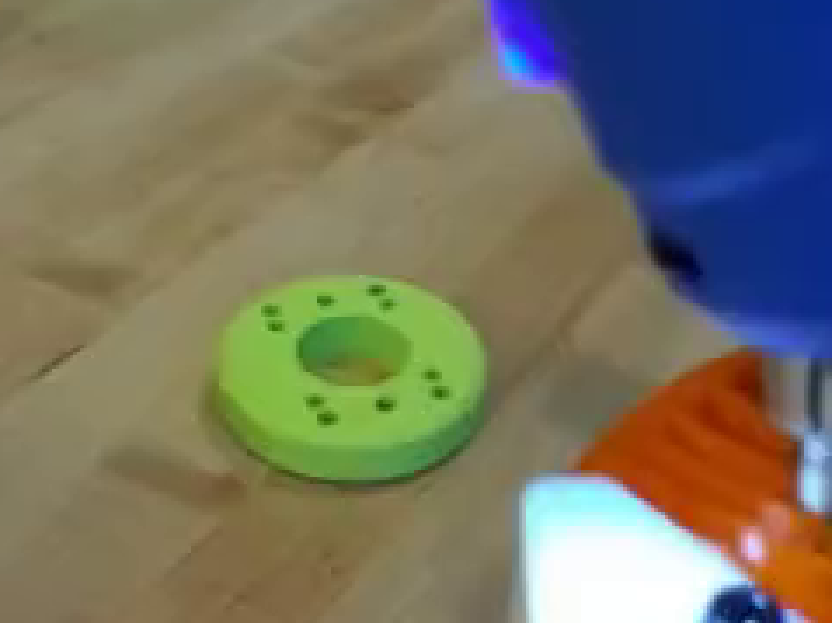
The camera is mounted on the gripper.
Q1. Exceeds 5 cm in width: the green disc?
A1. Yes.

